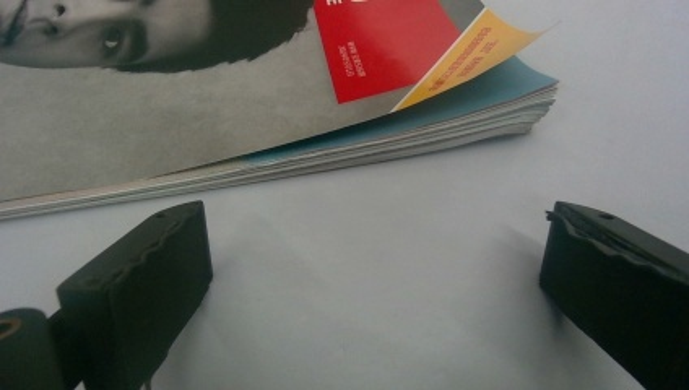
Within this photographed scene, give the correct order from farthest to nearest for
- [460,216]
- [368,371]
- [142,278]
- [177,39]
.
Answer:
[177,39] > [460,216] > [368,371] > [142,278]

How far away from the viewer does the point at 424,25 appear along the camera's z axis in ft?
0.438

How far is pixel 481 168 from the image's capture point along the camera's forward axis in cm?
11.3

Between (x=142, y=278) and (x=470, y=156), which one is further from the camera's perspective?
(x=470, y=156)

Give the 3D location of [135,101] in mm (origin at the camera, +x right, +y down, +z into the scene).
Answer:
(-73, -33, 123)

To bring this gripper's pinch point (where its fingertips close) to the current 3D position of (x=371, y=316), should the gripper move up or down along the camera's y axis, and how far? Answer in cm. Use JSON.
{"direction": "down", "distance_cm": 2.3}

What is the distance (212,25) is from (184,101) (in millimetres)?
38

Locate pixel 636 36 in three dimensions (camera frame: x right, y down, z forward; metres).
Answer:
(0.116, -0.063, 0.139)

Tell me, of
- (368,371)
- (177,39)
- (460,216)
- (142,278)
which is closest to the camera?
(142,278)

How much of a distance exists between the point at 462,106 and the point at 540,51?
52mm

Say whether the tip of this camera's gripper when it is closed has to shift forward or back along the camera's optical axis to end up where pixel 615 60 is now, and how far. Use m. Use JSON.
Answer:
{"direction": "forward", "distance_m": 0.021}

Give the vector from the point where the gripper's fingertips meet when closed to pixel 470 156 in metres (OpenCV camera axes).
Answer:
(0.032, -0.021, 0.002)

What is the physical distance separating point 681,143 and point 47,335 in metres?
0.173

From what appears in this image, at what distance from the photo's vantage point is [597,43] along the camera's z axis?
138mm

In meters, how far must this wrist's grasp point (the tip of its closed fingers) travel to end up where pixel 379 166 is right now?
0.018

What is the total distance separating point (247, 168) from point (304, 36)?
6.0cm

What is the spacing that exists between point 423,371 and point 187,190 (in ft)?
0.278

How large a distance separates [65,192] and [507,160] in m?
0.139

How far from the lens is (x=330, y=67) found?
0.126 m

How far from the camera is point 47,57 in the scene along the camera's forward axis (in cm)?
13.2

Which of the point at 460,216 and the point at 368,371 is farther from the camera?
the point at 460,216

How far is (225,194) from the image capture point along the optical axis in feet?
0.355

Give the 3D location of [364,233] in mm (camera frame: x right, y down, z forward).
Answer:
(6, 11, 103)

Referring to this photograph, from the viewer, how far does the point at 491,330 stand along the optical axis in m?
0.090

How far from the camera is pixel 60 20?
0.140 meters

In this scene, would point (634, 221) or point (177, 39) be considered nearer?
point (634, 221)

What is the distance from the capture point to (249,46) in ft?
0.439
